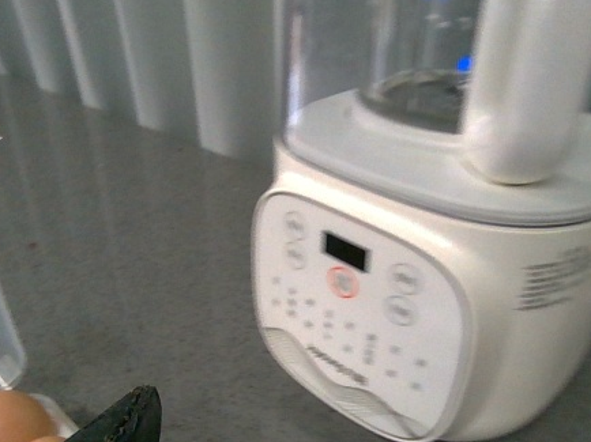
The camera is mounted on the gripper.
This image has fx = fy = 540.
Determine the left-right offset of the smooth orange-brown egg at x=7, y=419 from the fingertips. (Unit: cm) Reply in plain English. From here, 20.2 centimetres to the left.
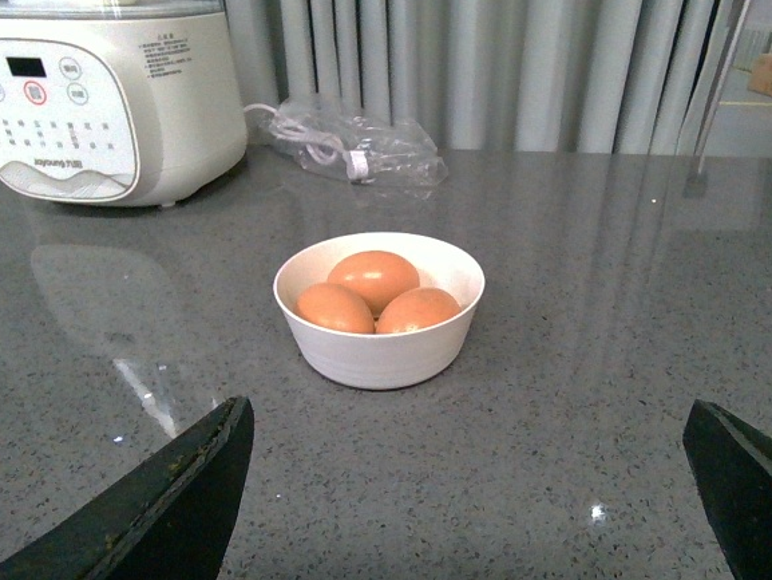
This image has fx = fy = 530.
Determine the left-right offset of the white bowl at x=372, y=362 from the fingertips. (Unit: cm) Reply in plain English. From here, 3.1 centimetres to the left.
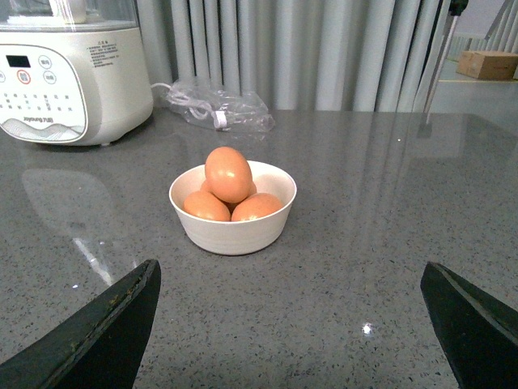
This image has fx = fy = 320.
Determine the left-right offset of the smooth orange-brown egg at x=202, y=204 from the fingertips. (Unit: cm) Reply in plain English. From here, 5.9 centimetres to the left.
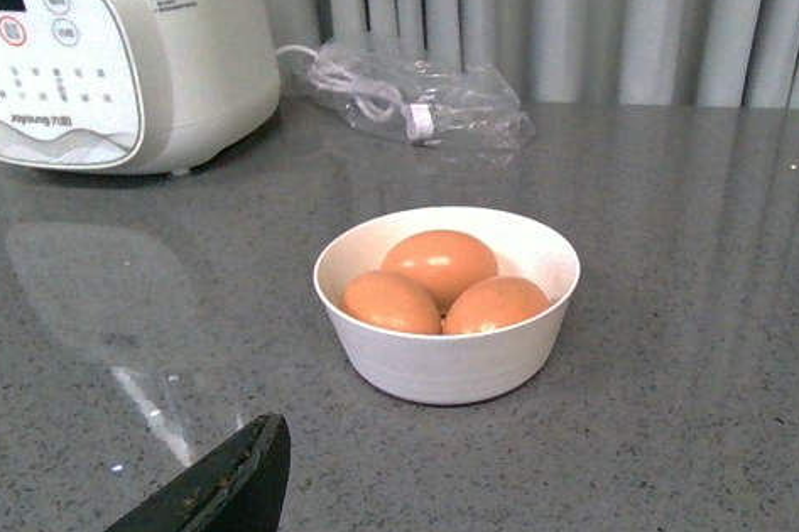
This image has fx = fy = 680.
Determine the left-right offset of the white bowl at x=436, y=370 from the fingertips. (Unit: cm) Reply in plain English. From here, 3.2 centimetres to the left.
